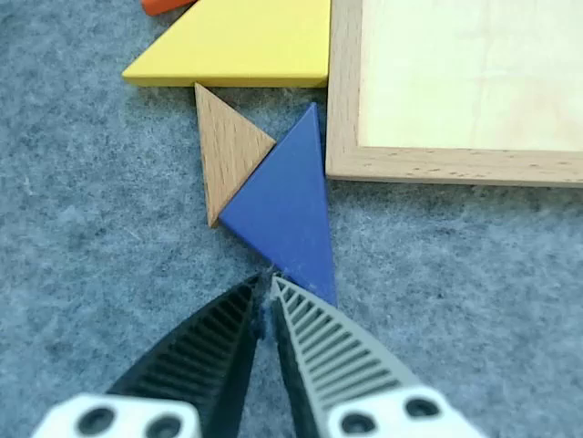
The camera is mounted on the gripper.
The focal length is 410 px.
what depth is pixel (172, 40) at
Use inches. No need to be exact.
5 inches
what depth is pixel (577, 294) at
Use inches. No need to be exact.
5 inches
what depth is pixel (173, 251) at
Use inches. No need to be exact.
5 inches
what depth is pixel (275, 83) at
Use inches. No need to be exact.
5 inches
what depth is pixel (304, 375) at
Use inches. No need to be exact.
3 inches
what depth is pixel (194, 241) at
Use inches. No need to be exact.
5 inches
